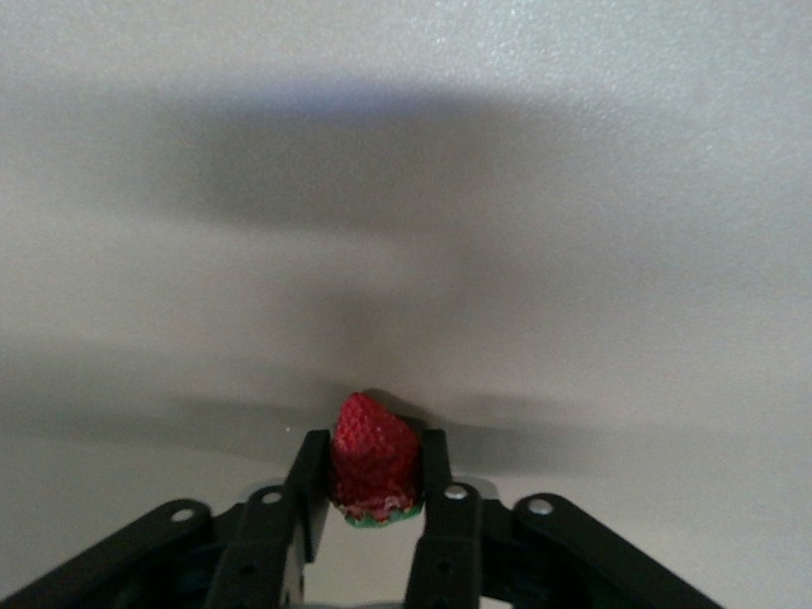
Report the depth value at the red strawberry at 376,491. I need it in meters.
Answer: It's about 0.132 m away.
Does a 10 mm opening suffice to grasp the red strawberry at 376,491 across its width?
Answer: no
